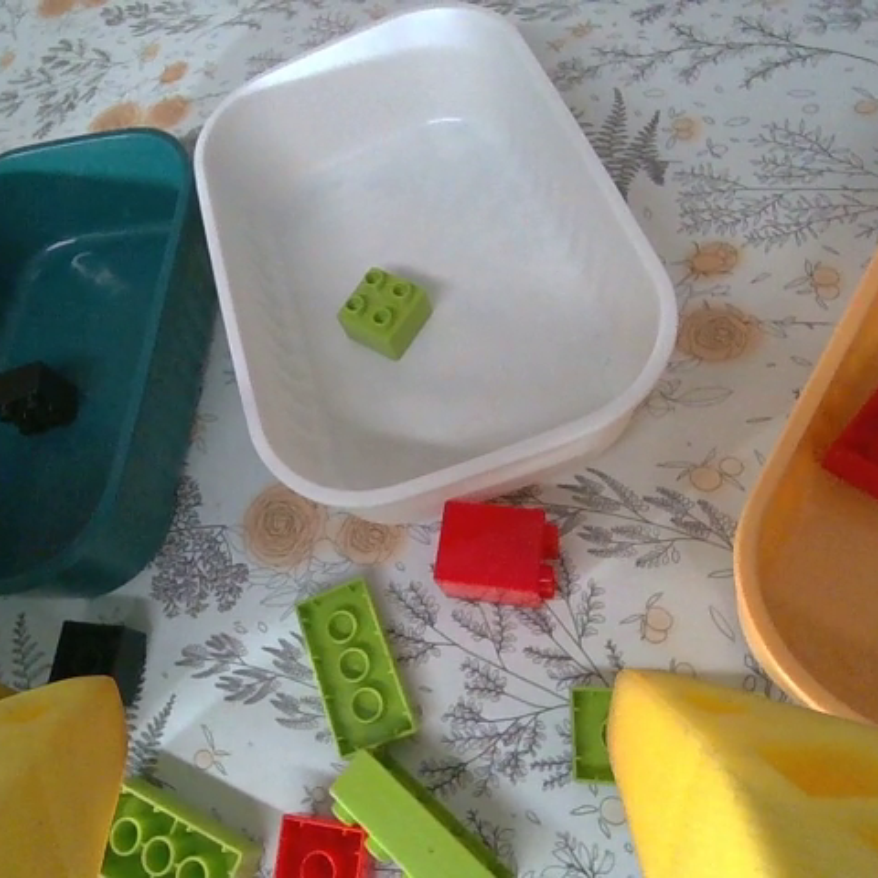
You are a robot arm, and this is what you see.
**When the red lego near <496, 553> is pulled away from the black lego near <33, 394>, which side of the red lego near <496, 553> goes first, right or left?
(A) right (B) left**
A

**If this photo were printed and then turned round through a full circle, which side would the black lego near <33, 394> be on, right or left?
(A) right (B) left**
B

